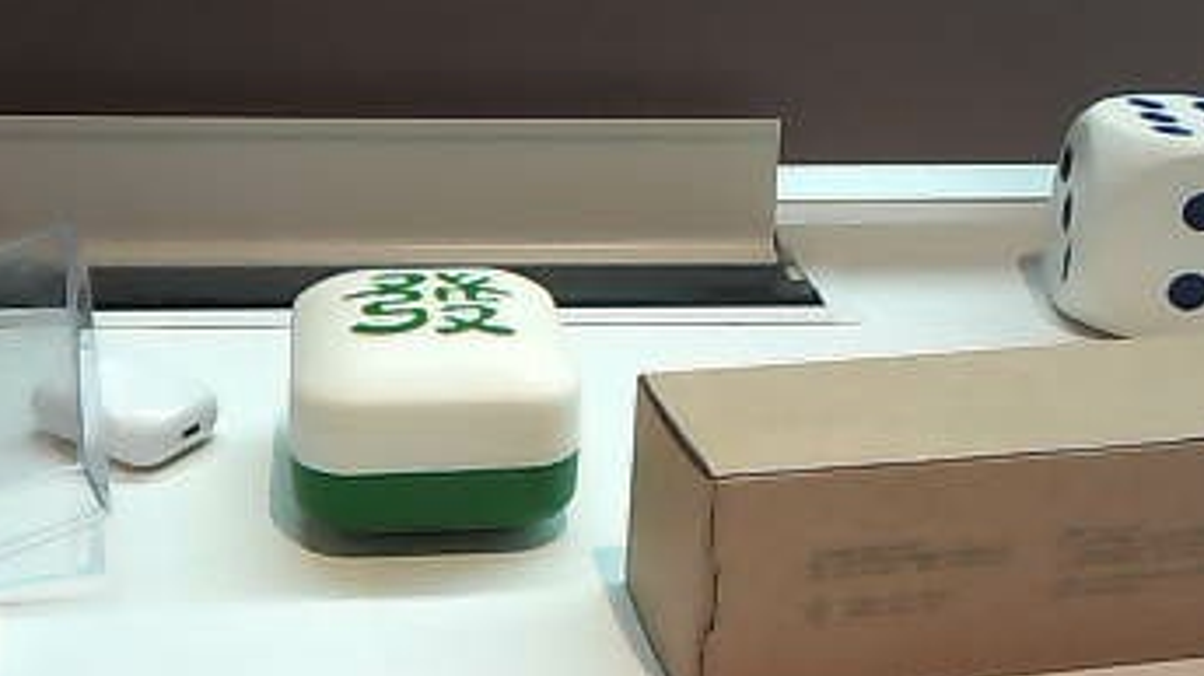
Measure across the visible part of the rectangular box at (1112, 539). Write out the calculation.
Real size ≈ 8.8 cm
Edges: (1100, 344), (1120, 662)
Size in the image = √((1120 - 1100)² + (662 - 344)²) = 319 px
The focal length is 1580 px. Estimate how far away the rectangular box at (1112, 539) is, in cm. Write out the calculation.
Depth = focal length × real size / size in the image = 1580 × 8.8 / 319 = 43.6 cm
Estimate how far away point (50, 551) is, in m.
0.469
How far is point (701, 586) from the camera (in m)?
0.391
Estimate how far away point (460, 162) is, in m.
0.707
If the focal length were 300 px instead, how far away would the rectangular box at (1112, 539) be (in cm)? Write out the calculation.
Depth = focal length × real size / size in the image = 300 × 8.8 / 319 = 8.3 cm
